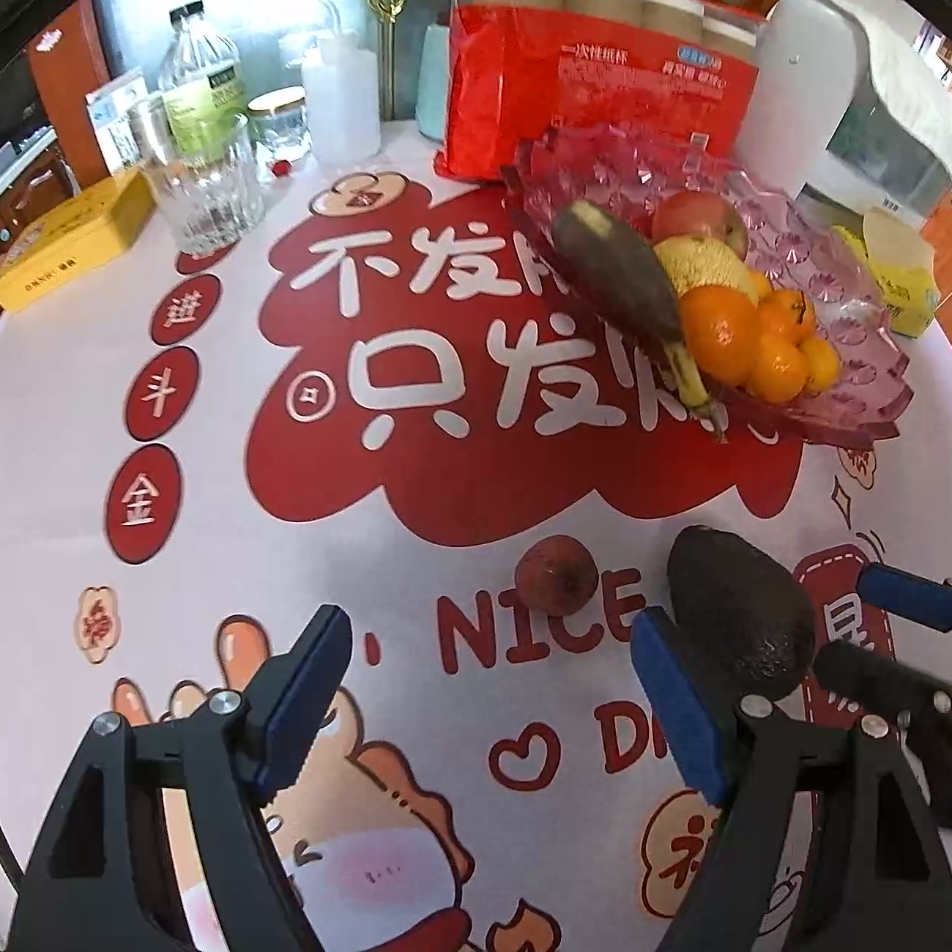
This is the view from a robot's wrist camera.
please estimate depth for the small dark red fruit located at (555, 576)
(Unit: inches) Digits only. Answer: 6.3
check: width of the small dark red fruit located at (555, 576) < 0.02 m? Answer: No
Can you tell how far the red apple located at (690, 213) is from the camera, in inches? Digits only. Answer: 8.6
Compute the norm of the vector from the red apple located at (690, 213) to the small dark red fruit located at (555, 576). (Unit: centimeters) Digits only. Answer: 23.7
